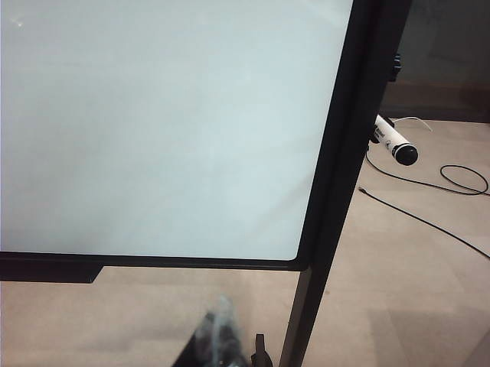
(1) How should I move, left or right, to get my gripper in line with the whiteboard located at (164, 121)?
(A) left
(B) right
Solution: A
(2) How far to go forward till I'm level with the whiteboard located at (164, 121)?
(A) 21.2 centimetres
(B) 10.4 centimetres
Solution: A
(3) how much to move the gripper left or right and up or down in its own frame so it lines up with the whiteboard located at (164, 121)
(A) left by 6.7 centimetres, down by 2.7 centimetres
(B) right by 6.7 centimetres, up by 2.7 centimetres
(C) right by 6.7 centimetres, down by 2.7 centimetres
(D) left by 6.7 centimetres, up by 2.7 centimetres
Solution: A
